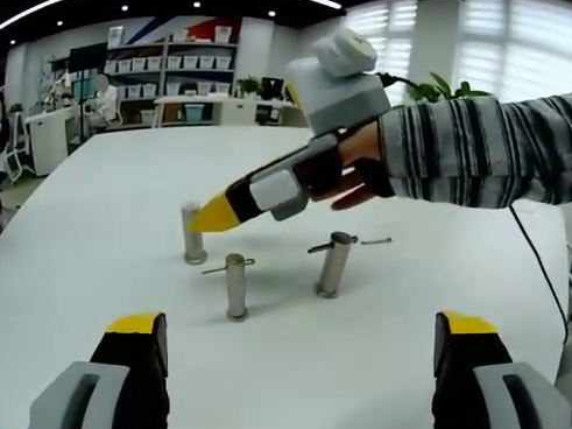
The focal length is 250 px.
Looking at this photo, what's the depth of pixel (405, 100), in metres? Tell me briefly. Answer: Pixel (405, 100) appears at a camera distance of 2.54 meters.
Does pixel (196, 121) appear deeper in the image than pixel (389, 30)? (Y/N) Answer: Y.
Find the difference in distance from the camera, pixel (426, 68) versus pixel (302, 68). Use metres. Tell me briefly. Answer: In this image, pixel (426, 68) is behind pixel (302, 68) by roughly 1.98 meters.
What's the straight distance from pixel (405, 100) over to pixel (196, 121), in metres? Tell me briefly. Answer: A string stretched from pixel (405, 100) to pixel (196, 121) would measure 3.59 meters.
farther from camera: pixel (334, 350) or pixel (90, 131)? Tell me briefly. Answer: Seen from the camera, of pixel (334, 350) and pixel (90, 131) the further one is pixel (90, 131).
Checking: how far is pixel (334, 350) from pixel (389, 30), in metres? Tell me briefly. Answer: From pixel (334, 350) to pixel (389, 30) it is 3.86 meters.
